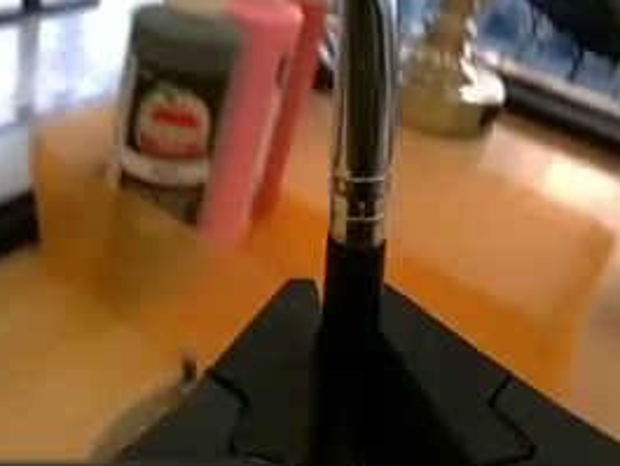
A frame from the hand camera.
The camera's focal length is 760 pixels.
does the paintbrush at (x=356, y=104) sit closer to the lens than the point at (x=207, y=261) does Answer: Yes
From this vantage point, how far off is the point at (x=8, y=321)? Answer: 33.1 centimetres
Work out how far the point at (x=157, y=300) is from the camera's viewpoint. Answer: 33.6 centimetres
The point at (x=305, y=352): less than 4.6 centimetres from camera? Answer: No
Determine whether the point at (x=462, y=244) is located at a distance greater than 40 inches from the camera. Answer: No
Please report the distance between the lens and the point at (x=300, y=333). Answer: 8.6 centimetres
